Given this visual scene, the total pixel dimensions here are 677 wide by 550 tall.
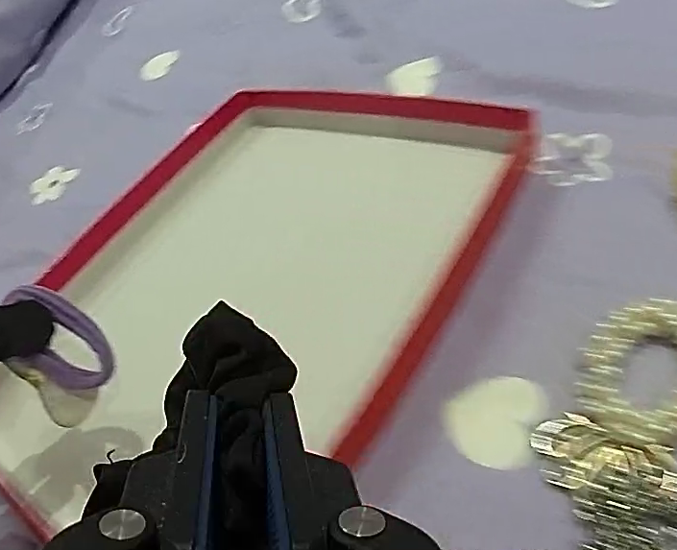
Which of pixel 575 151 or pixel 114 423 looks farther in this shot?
pixel 575 151

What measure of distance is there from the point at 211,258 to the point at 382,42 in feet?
0.70

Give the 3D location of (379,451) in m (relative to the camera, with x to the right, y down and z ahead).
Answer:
(0.016, 0.064, 0.211)

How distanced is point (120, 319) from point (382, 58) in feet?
0.84

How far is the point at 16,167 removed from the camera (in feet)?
1.52

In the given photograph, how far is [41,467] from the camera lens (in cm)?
24.3

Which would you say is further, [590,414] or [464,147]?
[464,147]

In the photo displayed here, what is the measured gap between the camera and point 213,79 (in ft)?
1.48

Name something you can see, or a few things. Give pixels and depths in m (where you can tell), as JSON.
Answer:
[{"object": "silver sequin bow", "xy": [643, 421], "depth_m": 0.181}, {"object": "purple hair tie", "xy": [77, 341]}, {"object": "shallow red-rimmed box", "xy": [513, 172], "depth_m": 0.270}, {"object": "black scrunchie", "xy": [235, 346], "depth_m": 0.135}]

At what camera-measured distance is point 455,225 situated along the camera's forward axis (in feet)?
0.94

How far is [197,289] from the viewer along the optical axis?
30.5 cm

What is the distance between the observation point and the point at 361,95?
345 mm

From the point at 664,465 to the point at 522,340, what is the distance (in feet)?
0.26

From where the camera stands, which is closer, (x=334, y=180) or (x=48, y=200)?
(x=334, y=180)

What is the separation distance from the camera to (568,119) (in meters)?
0.31

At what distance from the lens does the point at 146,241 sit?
348 millimetres

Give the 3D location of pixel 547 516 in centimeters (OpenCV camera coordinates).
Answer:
(7.2, 7.9, 17.6)

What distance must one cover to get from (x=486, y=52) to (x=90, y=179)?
0.30 metres
